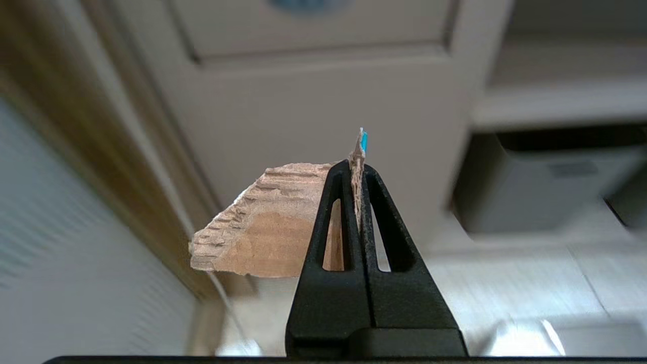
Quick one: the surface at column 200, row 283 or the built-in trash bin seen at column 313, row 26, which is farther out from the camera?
The surface at column 200, row 283.
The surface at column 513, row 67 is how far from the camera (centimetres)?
56.4cm.
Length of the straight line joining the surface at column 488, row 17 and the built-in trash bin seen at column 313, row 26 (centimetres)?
18.2cm.
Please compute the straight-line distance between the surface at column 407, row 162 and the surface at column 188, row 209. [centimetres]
34.0cm.
